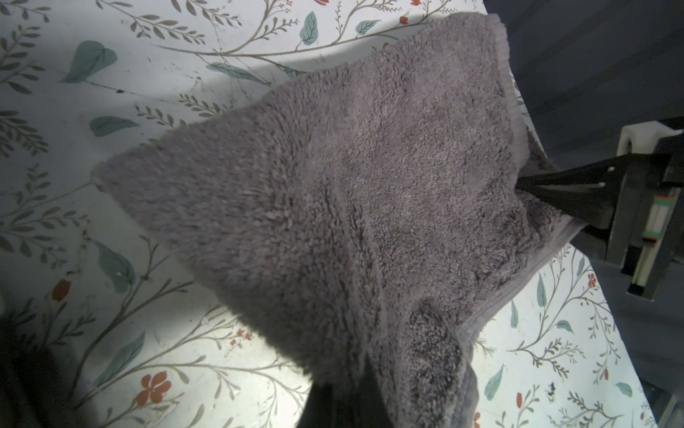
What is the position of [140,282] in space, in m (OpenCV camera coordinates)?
(-0.116, 0.037, 0.137)

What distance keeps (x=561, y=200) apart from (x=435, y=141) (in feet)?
0.350

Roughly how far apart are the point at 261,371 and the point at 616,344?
0.386 meters

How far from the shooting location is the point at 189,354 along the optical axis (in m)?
0.140

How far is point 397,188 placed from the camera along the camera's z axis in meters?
0.181

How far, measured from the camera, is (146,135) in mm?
149

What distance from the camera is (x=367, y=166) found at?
0.178 m

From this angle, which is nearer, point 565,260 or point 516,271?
point 516,271

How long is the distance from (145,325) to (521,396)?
301 mm

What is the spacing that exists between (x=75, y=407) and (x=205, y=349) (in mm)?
60

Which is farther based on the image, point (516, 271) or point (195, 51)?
point (516, 271)

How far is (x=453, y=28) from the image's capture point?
21.3cm

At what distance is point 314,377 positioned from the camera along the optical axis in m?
0.076

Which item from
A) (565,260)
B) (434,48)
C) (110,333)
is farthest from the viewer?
(565,260)

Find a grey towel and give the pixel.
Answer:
(352, 186)

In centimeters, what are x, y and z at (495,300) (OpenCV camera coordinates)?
(12.8, 6.7, 20.1)

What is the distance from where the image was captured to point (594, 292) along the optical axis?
27.4 cm

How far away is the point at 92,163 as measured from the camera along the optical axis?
13.8 cm
